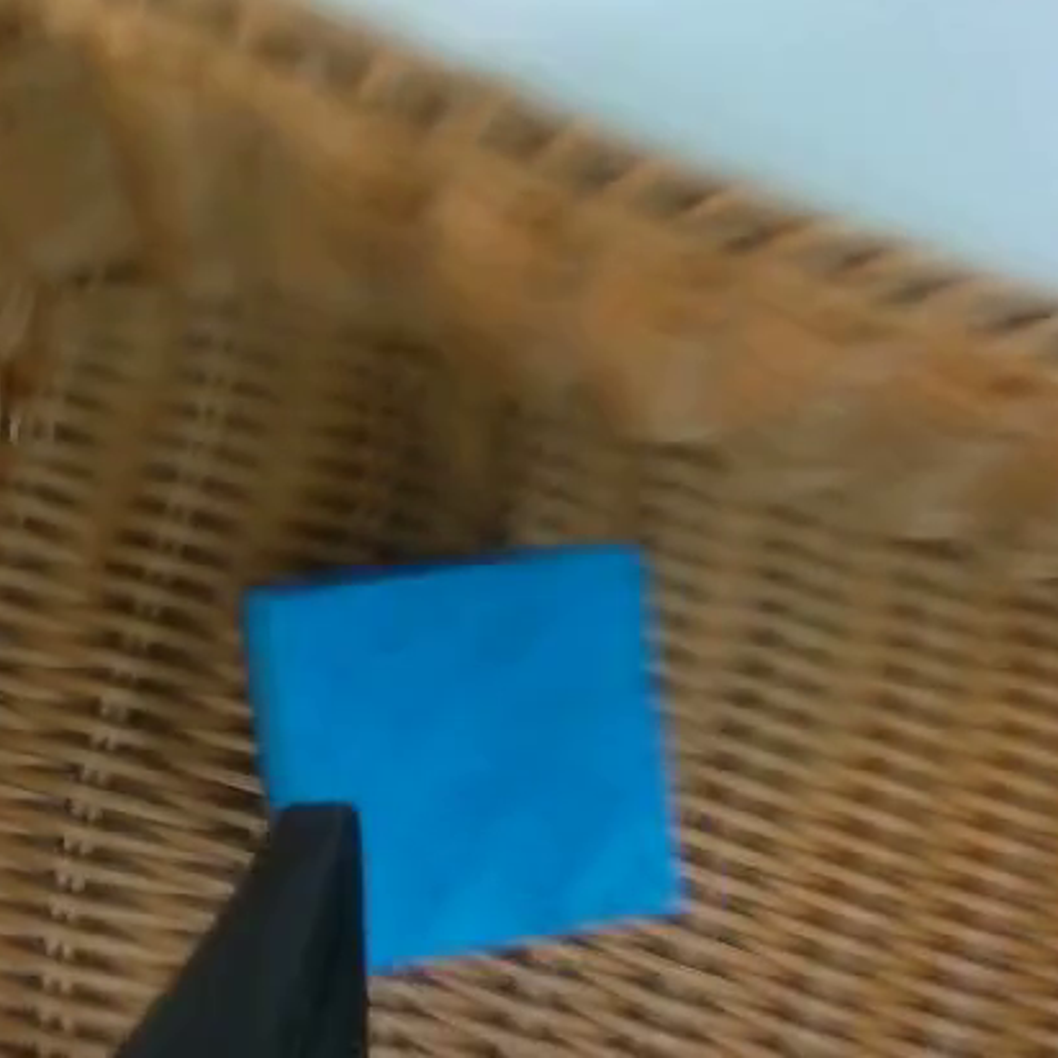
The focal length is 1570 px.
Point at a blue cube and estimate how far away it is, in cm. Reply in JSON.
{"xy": [471, 699], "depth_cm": 20.3}
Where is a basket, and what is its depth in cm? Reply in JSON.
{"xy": [145, 294], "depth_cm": 24.8}
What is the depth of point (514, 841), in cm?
20.4
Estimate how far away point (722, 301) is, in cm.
22.3
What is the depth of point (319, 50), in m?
0.199
